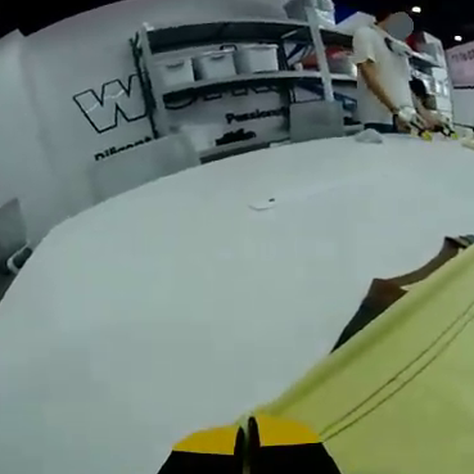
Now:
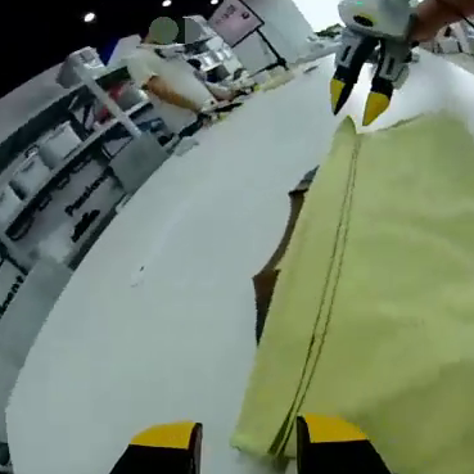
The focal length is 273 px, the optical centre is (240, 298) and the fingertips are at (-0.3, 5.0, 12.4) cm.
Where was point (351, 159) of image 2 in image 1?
out of view
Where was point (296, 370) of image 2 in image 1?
[355, 397]
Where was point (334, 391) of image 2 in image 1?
[379, 447]
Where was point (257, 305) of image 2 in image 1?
[362, 305]
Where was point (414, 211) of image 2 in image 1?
out of view
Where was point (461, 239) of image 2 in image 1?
out of view
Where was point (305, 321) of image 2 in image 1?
[394, 360]
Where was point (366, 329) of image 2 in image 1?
[446, 409]
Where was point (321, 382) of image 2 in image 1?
[372, 427]
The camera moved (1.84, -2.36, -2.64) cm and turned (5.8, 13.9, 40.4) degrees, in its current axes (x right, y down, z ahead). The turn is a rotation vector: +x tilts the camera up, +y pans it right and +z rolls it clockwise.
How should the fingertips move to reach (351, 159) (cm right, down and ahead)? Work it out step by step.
In image 1: out of view, so can't triangulate
Depth by eye ≈ 24.6 cm
Right of the camera ≈ 11.8 cm
Down from the camera ≈ -14.8 cm
Offset = (right, down, depth) − fingertips = (11.8, -14.8, 24.6) − (-0.3, 5.0, 12.4) = (12.1, -19.8, 12.2) cm
Between the fingers? no
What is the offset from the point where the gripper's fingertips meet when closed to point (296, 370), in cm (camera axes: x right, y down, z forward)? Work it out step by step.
In image 1: (355, 397)
Lens distortion: too large to triangulate
Depth by eye ≈ 15.2 cm
Right of the camera = (x − centre x) × depth / focal length = (296 − 240) × 15.2 / 273 = 3.1 cm
Down from the camera = (y − centre y) × depth / focal length = (370 − 298) × 15.2 / 273 = 4.0 cm
Offset = (right, down, depth) − fingertips = (3.1, 4.0, 15.2) − (-0.3, 5.0, 12.4) = (3.4, -1.0, 2.8) cm
Between the fingers? no
